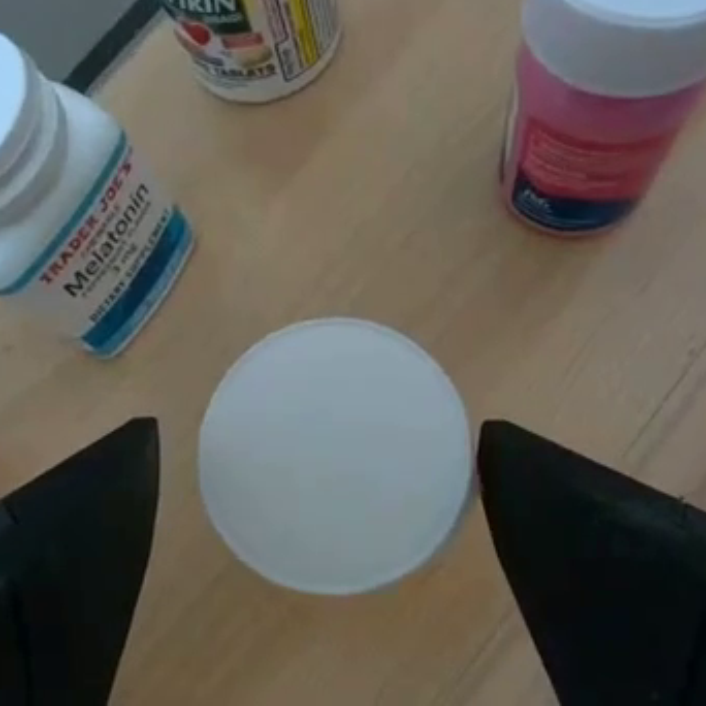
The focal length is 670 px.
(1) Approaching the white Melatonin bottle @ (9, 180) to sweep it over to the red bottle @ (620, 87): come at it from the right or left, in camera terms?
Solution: left
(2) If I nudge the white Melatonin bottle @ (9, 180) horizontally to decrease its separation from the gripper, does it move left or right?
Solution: right
